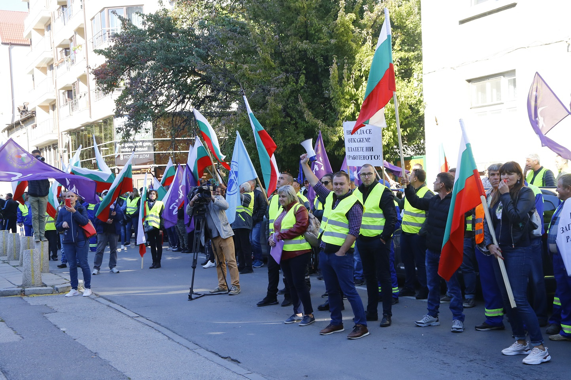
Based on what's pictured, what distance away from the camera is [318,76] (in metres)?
18.0

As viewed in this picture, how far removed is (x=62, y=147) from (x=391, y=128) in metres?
31.8

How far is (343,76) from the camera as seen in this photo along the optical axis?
16453 mm

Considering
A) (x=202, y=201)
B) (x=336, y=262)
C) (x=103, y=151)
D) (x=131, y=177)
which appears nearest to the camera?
(x=336, y=262)

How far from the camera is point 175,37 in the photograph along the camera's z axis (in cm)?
2127

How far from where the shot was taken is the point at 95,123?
118ft

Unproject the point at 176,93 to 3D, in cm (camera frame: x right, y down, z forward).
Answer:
(-434, -384, 2164)

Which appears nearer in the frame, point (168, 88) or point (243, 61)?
point (243, 61)

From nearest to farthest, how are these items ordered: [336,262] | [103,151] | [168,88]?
[336,262], [168,88], [103,151]

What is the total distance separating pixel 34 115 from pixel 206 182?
4883 cm

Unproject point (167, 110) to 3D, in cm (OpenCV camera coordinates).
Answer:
(-495, -332, 2281)

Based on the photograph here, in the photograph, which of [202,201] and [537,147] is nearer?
[202,201]

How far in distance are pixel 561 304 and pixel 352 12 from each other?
1358 centimetres

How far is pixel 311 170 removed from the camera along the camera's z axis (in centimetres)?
769

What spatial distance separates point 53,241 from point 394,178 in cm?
974

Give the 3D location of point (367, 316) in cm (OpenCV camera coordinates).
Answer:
(108, 169, 723)

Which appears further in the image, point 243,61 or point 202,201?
point 243,61

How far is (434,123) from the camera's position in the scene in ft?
49.0

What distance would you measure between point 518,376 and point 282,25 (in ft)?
48.1

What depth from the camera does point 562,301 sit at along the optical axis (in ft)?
19.6

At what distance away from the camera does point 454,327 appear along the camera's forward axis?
6.44 metres

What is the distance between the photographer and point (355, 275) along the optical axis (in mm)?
9766

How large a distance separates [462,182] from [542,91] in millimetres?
3524
